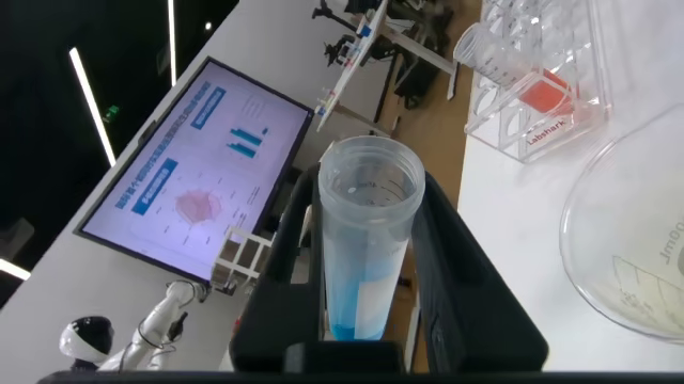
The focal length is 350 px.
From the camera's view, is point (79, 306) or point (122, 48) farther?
point (122, 48)

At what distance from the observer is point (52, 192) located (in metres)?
4.48

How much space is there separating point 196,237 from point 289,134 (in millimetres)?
1242

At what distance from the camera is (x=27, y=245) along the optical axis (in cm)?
441.9

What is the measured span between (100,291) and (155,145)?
3.834 feet

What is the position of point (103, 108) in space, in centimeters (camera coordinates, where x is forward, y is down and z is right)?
(447.8, -108.4, -305.0)

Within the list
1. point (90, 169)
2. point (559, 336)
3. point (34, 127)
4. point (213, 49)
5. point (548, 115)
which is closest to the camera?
point (559, 336)

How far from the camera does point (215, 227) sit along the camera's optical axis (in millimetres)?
2700

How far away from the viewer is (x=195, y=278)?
8.289 feet

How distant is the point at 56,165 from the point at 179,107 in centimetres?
264.3

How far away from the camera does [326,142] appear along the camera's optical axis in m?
3.81

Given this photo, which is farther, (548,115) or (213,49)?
(213,49)

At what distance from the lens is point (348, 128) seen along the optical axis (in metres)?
3.99

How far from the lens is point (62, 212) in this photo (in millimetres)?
4630

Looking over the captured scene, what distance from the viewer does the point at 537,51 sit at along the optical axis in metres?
0.34

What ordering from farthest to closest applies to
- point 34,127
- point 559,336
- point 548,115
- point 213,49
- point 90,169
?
point 90,169 → point 34,127 → point 213,49 → point 548,115 → point 559,336

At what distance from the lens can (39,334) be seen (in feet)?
7.58

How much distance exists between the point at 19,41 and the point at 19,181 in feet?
5.48

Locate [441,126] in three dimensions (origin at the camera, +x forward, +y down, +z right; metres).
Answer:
(2.384, -0.447, 0.731)

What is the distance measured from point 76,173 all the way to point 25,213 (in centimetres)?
75.6

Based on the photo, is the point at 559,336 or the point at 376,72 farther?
the point at 376,72

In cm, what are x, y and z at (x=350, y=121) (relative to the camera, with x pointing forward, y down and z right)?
(403.3, -81.6, 16.2)

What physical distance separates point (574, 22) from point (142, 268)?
9.844 ft
